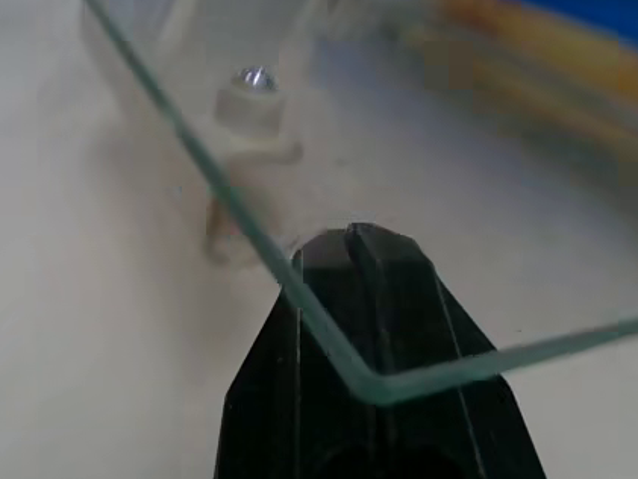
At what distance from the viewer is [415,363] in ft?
0.215

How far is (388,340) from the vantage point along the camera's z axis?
0.067 m

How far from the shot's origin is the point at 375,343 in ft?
0.219

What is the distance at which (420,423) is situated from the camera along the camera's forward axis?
6.1cm

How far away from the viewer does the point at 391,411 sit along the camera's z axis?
6.2 centimetres

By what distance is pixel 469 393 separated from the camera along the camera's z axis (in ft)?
0.210

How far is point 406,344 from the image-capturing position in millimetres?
67
